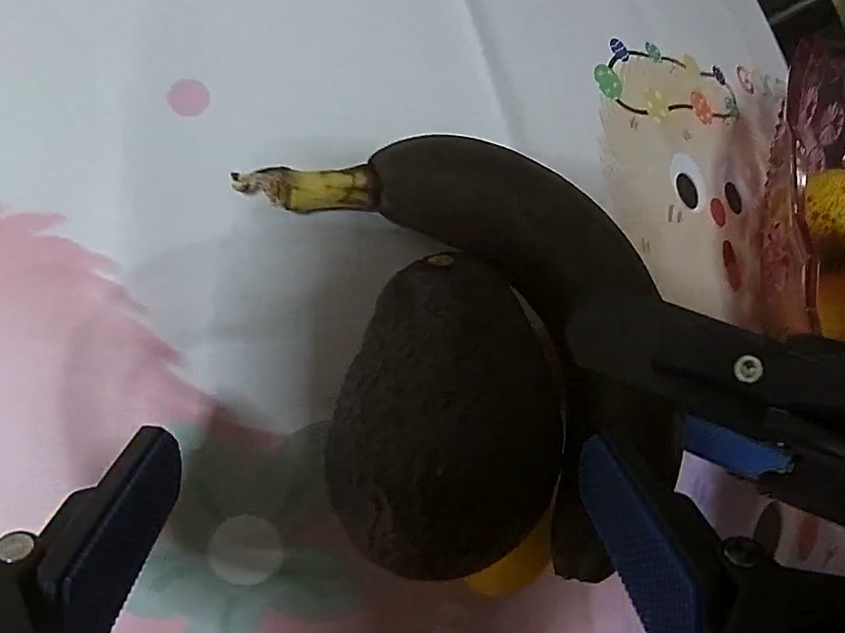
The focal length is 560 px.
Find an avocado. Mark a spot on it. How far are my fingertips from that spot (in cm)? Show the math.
Where the fingertips would meet: pixel (373, 431), depth ~ 13.1 cm
Avocado: pixel (444, 441), depth ~ 10.7 cm
Ahead = object depth - fingertip depth = 10.7 - 13.1 = -2.4 cm
Right of the fingertips ~ 1.4 cm
Down from the fingertips ~ -0.4 cm
Distance = sqrt(ahead**2 + right**2 + down**2) = sqrt((-2.4)**2 + 1.4**2 + (-0.4)**2) = 2.8 cm
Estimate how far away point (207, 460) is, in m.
0.137
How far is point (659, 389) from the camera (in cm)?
9.3
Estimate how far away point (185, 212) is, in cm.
14.5
